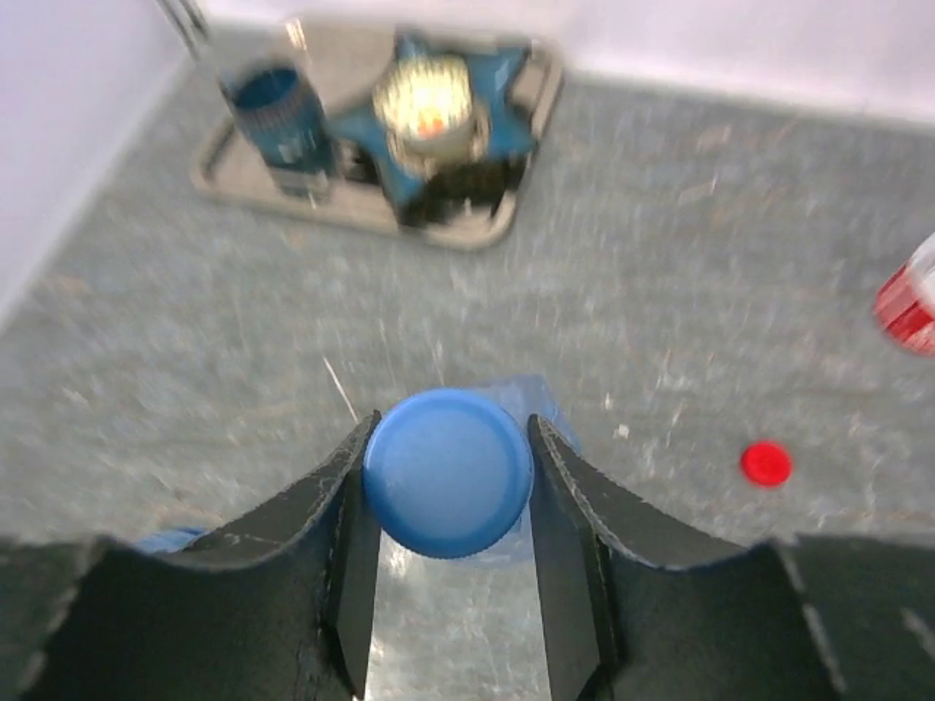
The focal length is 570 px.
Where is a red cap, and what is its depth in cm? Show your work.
Location: (764, 460)
Edge pixels: (750, 480), (782, 448)
Size in the image = sqrt((782 - 750)^2 + (480 - 448)^2) = 45 px
Physical size: about 3.2 cm
Depth = focal length * physical size / size in the image = 570 * 3.2 / 45 = 40.5 cm
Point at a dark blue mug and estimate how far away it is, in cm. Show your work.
Location: (278, 110)
Edge pixels: (250, 67), (316, 172)
Size in the image = sqrt((316 - 250)^2 + (172 - 67)^2) = 124 px
Physical size: about 12.0 cm
Depth = focal length * physical size / size in the image = 570 * 12.0 / 124 = 55.2 cm
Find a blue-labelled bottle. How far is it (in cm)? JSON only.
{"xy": [449, 470], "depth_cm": 11.3}
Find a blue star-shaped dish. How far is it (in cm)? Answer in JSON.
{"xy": [494, 72], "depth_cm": 55.0}
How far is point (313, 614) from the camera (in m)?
0.070
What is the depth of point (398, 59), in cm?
57.5
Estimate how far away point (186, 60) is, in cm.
69.5
